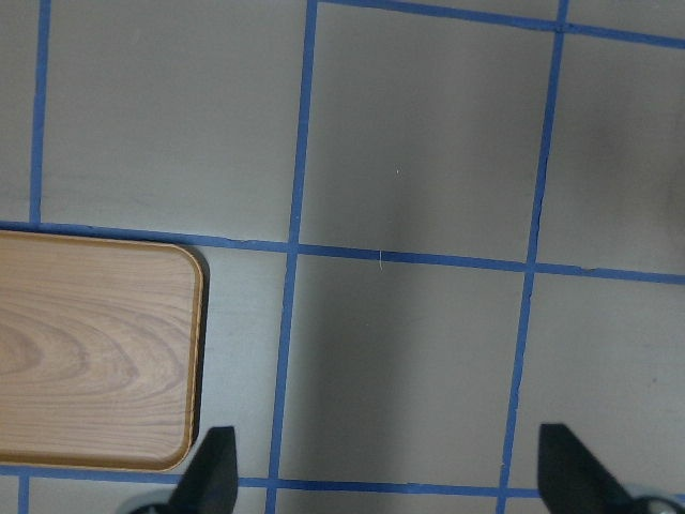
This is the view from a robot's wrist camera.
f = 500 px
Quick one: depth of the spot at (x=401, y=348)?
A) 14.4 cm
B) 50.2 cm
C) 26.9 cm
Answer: B
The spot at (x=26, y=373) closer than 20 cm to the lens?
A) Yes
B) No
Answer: B
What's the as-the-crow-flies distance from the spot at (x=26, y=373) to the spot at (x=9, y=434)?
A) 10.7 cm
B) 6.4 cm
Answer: B
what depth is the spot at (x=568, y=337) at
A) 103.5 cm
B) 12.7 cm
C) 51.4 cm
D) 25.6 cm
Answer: C
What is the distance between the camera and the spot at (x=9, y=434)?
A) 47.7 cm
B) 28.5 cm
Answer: A
